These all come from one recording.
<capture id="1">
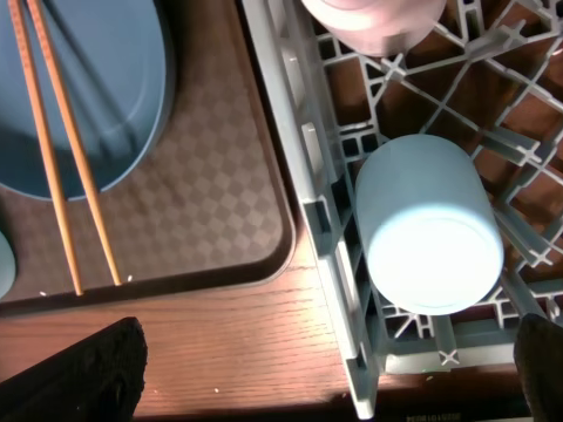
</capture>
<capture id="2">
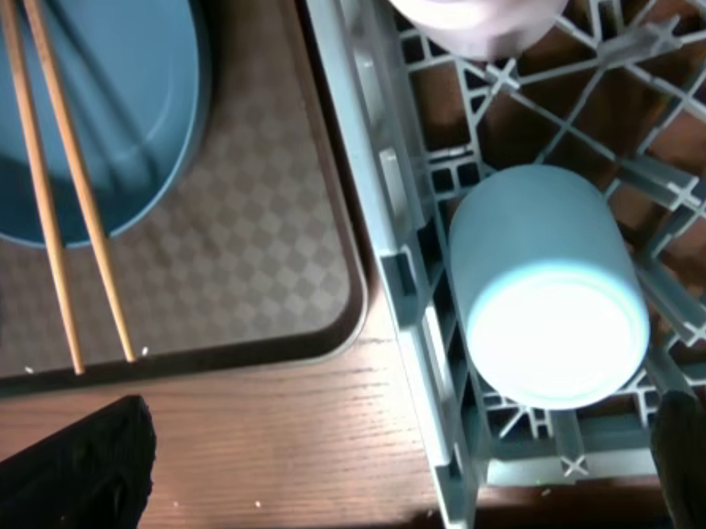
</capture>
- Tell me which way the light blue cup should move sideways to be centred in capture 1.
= left
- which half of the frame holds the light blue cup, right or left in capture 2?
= right
